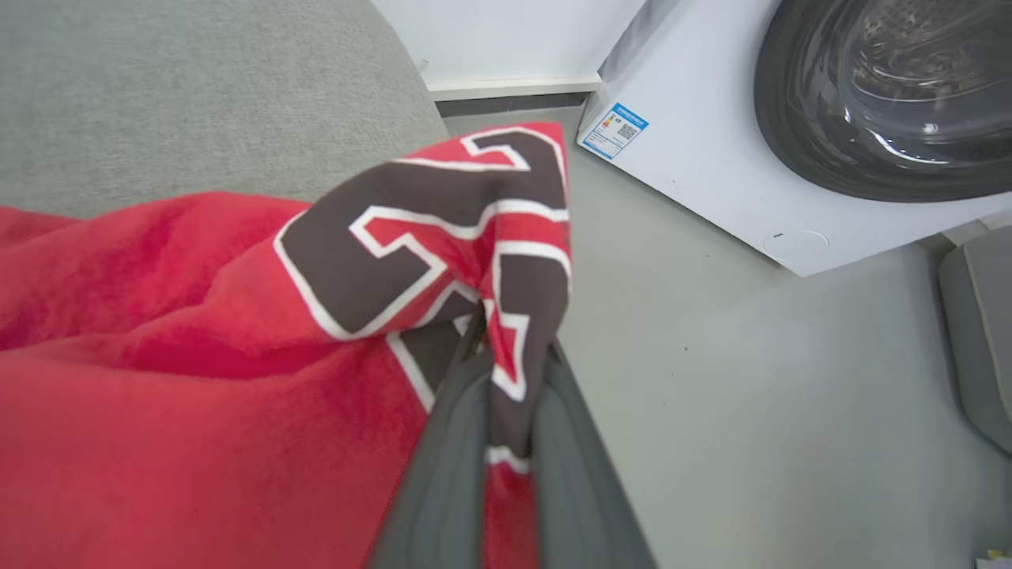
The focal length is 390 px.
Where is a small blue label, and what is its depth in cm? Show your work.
Location: (620, 127)
Endpoints: (595, 150), (632, 113)
Span in the image = sqrt((632 - 595)**2 + (150 - 113)**2) = 52 px
Real span ~ 9.4 cm
Depth = focal length * real span / span in the image = 390 * 9.4 / 52 = 70.5 cm
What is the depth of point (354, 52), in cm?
23.4
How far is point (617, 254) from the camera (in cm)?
71.8
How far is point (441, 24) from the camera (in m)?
0.517
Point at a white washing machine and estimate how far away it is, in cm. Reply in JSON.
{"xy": [806, 115], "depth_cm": 53.1}
